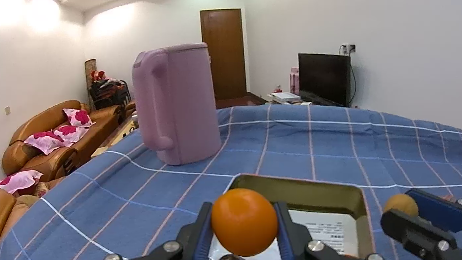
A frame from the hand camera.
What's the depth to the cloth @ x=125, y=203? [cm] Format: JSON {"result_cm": 26.3}
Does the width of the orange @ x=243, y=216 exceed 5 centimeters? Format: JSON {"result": false}
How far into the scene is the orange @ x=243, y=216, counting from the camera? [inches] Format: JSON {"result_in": 3.8}
